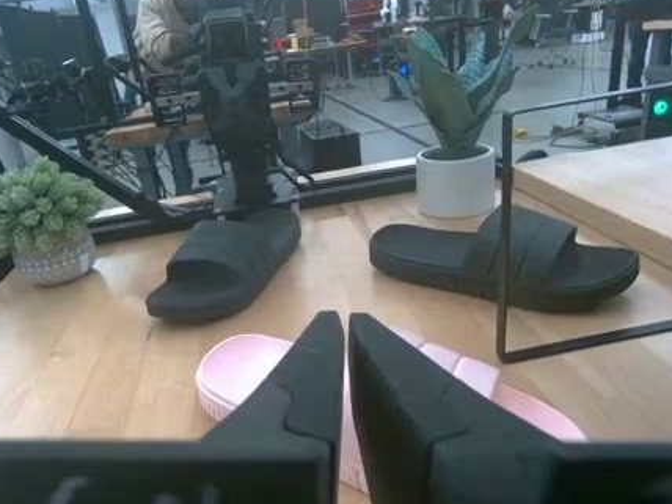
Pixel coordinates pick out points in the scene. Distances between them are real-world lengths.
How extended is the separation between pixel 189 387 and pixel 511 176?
27.6cm

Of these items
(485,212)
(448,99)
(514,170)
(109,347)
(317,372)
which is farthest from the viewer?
(485,212)

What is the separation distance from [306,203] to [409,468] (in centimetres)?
69.3

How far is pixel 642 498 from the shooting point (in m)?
0.037

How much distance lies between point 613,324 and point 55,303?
0.548 m

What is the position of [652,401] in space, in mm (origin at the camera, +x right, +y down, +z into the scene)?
(197, 93, 330)

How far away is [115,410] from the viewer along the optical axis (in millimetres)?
369

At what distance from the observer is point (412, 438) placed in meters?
0.067

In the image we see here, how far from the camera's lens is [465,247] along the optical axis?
1.636ft

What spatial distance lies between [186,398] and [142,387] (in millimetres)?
45

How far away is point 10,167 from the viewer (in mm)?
692

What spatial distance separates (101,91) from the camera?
7.085 ft

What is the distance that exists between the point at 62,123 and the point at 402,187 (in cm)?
172.5

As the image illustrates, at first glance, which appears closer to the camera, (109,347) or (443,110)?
(109,347)

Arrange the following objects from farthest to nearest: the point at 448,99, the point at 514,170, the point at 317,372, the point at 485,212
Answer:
the point at 485,212 → the point at 448,99 → the point at 514,170 → the point at 317,372

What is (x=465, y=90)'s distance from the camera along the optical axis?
0.586m

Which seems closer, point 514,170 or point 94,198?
point 514,170

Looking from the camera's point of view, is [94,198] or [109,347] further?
[94,198]

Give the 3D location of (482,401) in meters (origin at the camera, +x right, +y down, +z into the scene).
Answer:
(0.020, 0.020, 0.070)

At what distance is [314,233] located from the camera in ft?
2.156

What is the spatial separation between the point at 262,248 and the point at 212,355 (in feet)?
0.610

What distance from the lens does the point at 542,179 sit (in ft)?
0.952

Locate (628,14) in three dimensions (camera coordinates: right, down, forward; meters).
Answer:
(1.932, -1.572, 3.518)
